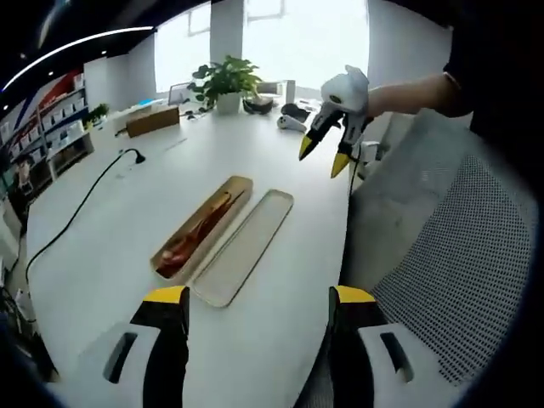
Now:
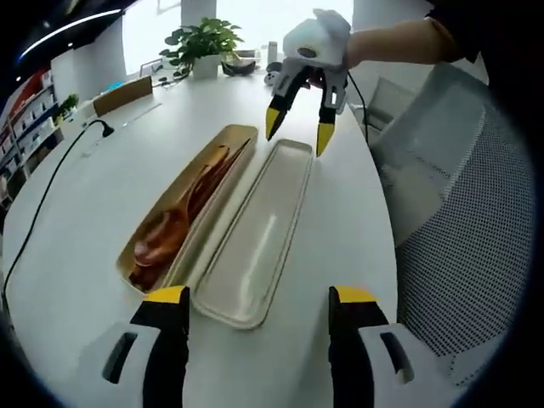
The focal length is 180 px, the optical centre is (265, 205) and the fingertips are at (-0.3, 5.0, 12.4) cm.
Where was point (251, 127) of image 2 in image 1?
[249, 179]
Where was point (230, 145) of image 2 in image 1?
[232, 193]
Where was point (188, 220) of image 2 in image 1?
[196, 242]
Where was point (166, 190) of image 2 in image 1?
[185, 222]
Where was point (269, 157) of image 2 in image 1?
[258, 203]
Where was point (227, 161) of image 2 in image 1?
[227, 205]
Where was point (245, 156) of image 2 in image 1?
[241, 201]
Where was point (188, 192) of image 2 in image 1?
[198, 226]
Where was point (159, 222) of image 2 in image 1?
[180, 240]
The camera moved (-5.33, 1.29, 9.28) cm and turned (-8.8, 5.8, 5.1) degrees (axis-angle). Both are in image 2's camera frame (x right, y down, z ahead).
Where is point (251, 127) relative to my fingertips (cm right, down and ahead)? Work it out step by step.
Match in image 1: (249, 179)
Lens distortion: small
Corrected for the turn = (249, 179) rotated by (8.8, -5.8, -5.1) degrees = (226, 152)
Parallax in x = 226 − 251 = -25 px
Pixels from centre = 226 − 265 = -39 px
Depth = (focal length × move right − pixels from centre × move ahead) / parallax = (180 × (-5.33) − (-39) × 9.28) / (-25) = (-959.4 − (-361.92)) / (-25) = -597.48 / (-25) = 23.9 cm
Right of the camera ≈ -2.1 cm
Down from the camera ≈ -11.2 cm
Offset = (right, down, depth) − fingertips = (-2.1, -11.2, 23.9) − (-0.3, 5.0, 12.4) = (-1.8, -16.2, 11.5) cm
Would closing now pinch that exact spot? no
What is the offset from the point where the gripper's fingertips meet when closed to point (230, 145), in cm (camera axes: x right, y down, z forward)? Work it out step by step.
Match in image 1: (232, 193)
Lens distortion: too large to triangulate
Estimated depth ≈ 23.9 cm
Right of the camera ≈ -4.9 cm
Down from the camera ≈ -8.3 cm
Offset = (right, down, depth) − fingertips = (-4.9, -8.3, 23.9) − (-0.3, 5.0, 12.4) = (-4.6, -13.3, 11.5) cm
Would closing now pinch that exact spot? no
